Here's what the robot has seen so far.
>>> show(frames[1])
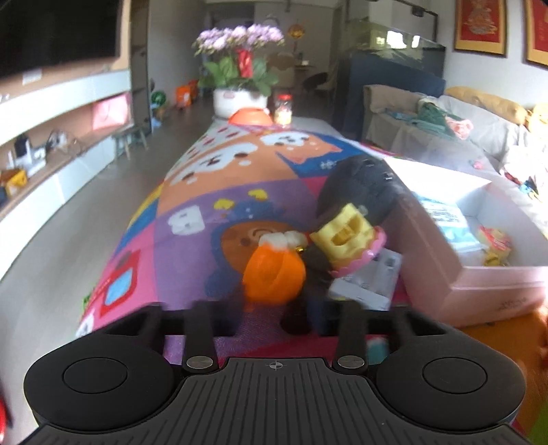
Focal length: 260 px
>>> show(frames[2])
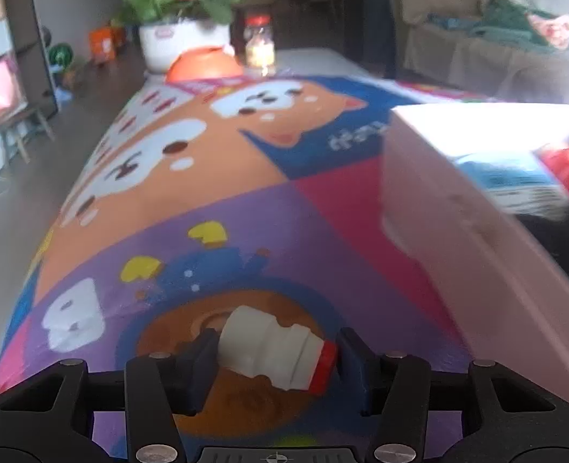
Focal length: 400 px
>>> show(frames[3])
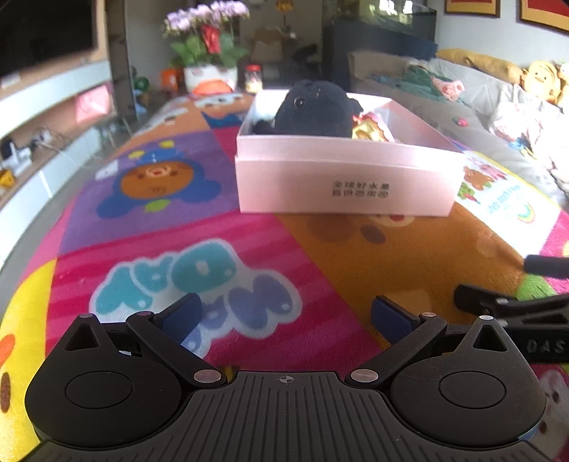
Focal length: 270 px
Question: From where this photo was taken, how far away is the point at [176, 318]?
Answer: approx. 10.7cm

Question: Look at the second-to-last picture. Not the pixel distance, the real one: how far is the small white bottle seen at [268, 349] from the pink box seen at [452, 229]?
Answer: approx. 9.9cm

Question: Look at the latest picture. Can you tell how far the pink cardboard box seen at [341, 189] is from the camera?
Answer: approx. 20.6cm

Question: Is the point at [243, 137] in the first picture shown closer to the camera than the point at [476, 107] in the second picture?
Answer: nope

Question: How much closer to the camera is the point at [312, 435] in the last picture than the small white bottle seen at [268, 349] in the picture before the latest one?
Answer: 8.9cm

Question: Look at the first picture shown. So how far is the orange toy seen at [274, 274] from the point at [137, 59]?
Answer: approx. 278.1cm

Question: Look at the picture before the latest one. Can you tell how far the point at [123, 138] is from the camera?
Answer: approx. 40.3cm

